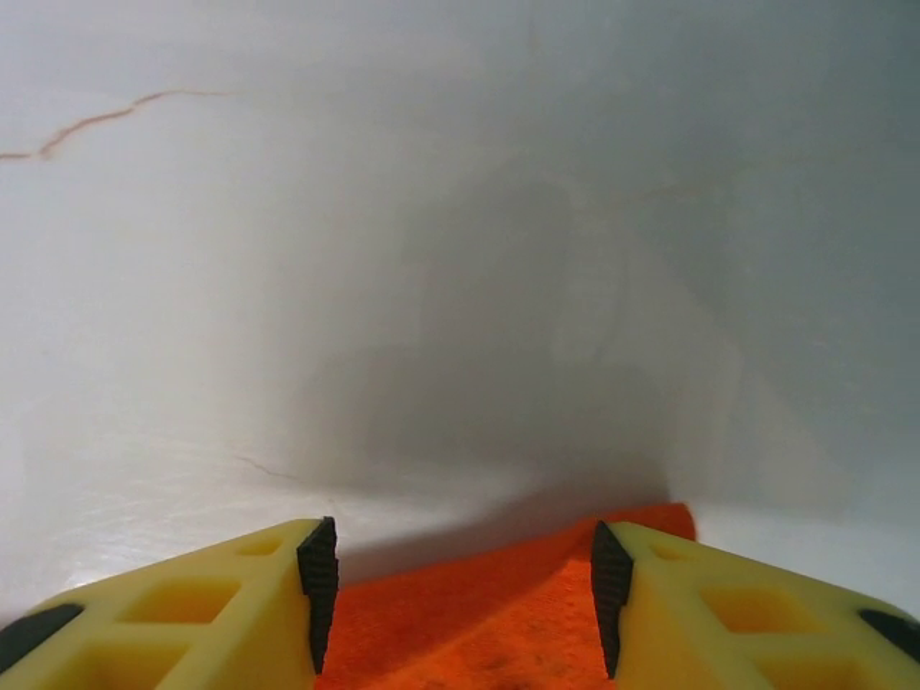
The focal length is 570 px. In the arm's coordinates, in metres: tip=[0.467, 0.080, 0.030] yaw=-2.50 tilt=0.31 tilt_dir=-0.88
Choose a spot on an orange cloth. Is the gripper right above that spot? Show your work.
Orange cloth: at (489, 611)
Going straight down, the gripper lands at: (466, 512)
Error right in the picture: about 0.005 m
Error up in the picture: about -0.019 m
Picture right, in the arm's axes = (cos(yaw), sin(yaw)) = (cos(-2.50), sin(-2.50)) = (-0.801, -0.598)
Picture up, in the arm's axes = (-sin(yaw), cos(yaw)) = (0.598, -0.801)
Move = error right * picture right + error up * picture up = 0.005 * (-0.801, -0.598) + (-0.019) * (0.598, -0.801) = (-0.015, 0.012) m
Target = tip + move = (0.467, 0.080) + (-0.015, 0.012) = (0.452, 0.092) m
Distance to move = sqrt((-0.015)^2 + 0.012^2) = 0.019 m
Lined up (within 0.02 m)? 0.019 < 0.02, so yes
